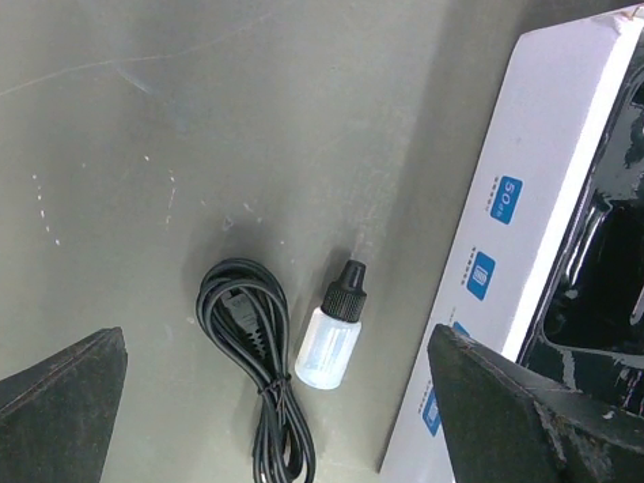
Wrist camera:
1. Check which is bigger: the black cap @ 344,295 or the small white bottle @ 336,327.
The small white bottle
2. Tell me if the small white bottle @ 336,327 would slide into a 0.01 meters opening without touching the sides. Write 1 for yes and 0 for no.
0
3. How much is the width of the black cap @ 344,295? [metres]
0.016 meters
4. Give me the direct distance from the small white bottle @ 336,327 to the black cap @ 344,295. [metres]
0.013 meters
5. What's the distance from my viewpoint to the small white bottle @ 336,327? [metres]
0.214 meters
